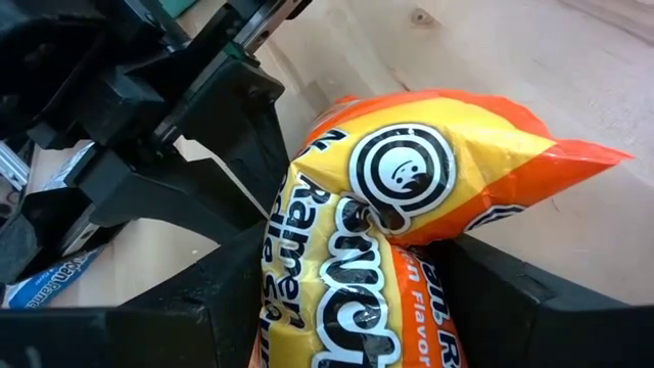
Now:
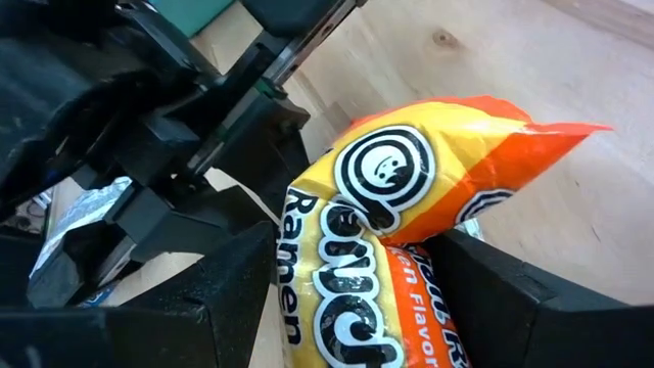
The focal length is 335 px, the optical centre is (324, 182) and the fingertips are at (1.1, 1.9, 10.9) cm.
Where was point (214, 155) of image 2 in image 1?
[179, 120]
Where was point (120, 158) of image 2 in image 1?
[80, 118]
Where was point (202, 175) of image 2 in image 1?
[172, 143]
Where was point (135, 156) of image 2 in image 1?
[95, 115]
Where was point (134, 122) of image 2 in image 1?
[93, 78]
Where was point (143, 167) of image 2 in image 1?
[103, 126]
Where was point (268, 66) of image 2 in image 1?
[238, 32]
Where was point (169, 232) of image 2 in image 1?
[133, 196]
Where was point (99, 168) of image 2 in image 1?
[58, 127]
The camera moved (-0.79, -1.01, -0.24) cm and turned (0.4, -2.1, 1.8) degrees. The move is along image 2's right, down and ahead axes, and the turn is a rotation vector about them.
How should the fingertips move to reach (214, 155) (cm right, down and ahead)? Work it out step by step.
Match in image 1: (179, 120)
Lens distortion: small
Without the rotation = (179, 120) rotated by (-0.4, 2.1, -1.8) degrees = (192, 128)
Disparity in y = 128 − 155 = -27 px
Pixels from centre = 128 − 182 = -54 px
Depth = (focal length × move down − pixels from centre × move ahead) ÷ disparity = (335 × (-1.01) − (-54) × (-0.24)) ÷ (-27) = (-338.35 − 12.96) ÷ (-27) = -351.31 ÷ (-27) = 13.0 cm
Right of the camera = (x − centre x) × depth ÷ focal length = (214 − 324) × 13.0 ÷ 335 = -4.3 cm
Down from the camera = (y − centre y) × depth ÷ focal length = (155 − 182) × 13.0 ÷ 335 = -1.0 cm
Offset = (right, down, depth) − fingertips = (-4.3, -1.0, 13.0) − (1.1, 1.9, 10.9) = (-5.4, -2.9, 2.1) cm
Would closing now pinch that exact spot? no
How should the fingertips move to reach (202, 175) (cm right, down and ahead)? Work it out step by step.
Match in image 1: (172, 143)
Lens distortion: small
Without the rotation = (172, 143) rotated by (-0.4, 2.1, -1.8) degrees = (186, 150)
Disparity in y = 150 − 175 = -25 px
Pixels from centre = 150 − 182 = -32 px
Depth = (focal length × move down − pixels from centre × move ahead) ÷ disparity = (335 × (-1.01) − (-32) × (-0.24)) ÷ (-25) = (-338.35 − 7.68) ÷ (-25) = -346.03 ÷ (-25) = 13.8 cm
Right of the camera = (x − centre x) × depth ÷ focal length = (202 − 324) × 13.8 ÷ 335 = -5.0 cm
Down from the camera = (y − centre y) × depth ÷ focal length = (175 − 182) × 13.8 ÷ 335 = -0.3 cm
Offset = (right, down, depth) − fingertips = (-5.0, -0.3, 13.8) − (1.1, 1.9, 10.9) = (-6.1, -2.2, 2.9) cm
Would closing now pinch that exact spot? no
